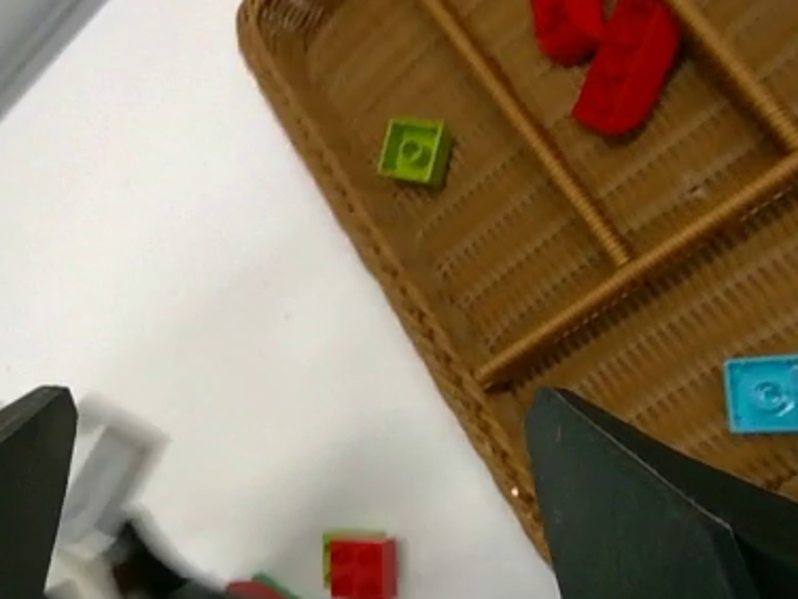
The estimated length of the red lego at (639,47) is 64 millimeters.
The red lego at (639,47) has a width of 34 millimeters.
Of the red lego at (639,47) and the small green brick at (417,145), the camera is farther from the small green brick.
